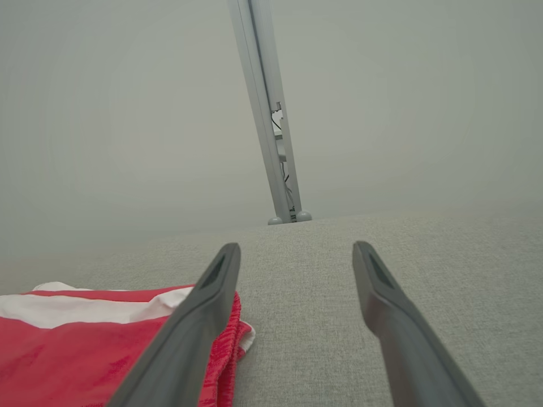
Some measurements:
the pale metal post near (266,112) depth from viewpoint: 25 in.
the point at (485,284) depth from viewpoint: 8 in.
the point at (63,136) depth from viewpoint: 27 in.
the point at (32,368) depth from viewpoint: 8 in.
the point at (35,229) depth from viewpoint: 32 in.
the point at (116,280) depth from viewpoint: 13 in.
